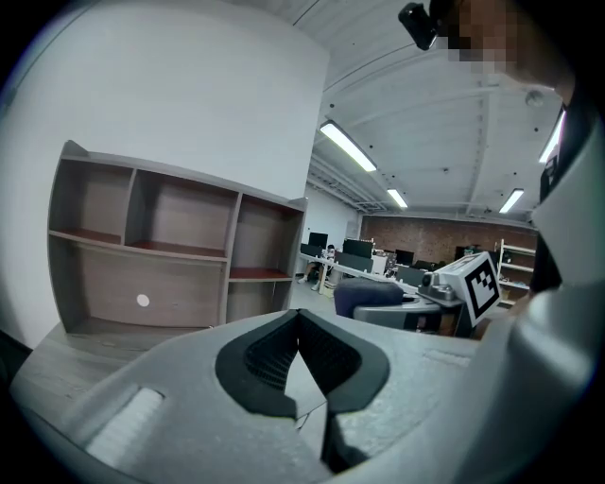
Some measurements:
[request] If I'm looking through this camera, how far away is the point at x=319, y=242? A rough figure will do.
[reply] 3.5 meters
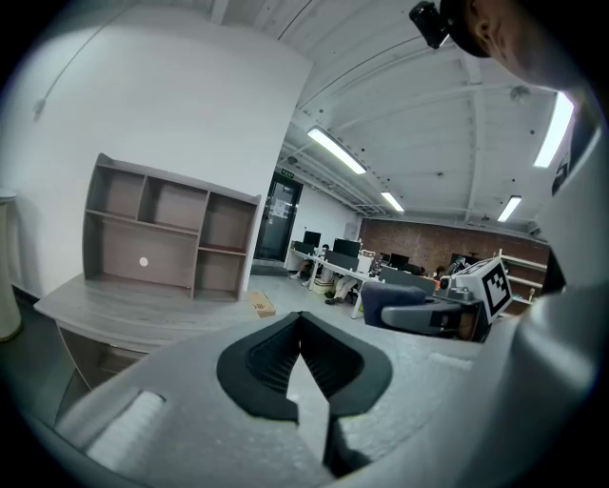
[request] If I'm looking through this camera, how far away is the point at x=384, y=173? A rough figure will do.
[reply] 2.7 meters
